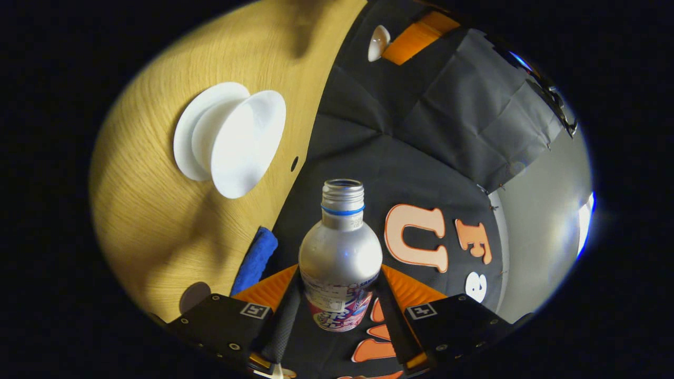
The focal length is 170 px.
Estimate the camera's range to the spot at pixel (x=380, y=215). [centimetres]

58.9 cm.

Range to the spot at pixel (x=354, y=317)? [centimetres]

11.2 cm.

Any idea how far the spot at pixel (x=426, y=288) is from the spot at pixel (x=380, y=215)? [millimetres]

510 mm.

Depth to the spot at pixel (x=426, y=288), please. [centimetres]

8.7 cm.

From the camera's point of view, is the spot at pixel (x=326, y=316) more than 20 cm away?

Nope.

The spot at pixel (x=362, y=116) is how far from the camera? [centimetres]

71.3 cm.

